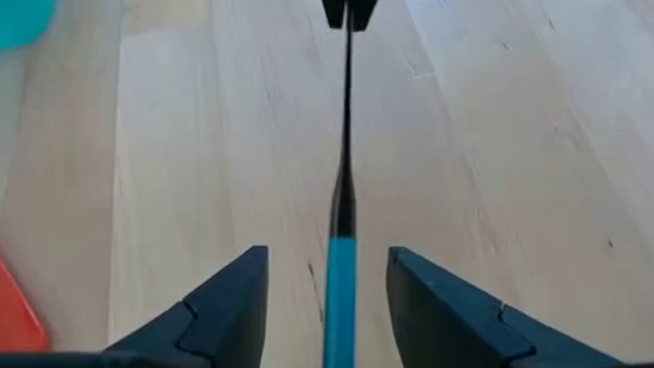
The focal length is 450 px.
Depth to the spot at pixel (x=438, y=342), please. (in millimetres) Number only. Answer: 79
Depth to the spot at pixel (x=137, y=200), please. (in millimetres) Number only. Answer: 173
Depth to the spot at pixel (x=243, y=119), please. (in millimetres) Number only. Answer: 191
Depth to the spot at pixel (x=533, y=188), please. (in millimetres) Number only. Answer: 173
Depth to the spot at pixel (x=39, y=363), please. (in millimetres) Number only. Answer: 33
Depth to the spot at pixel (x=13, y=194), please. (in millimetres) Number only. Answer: 175
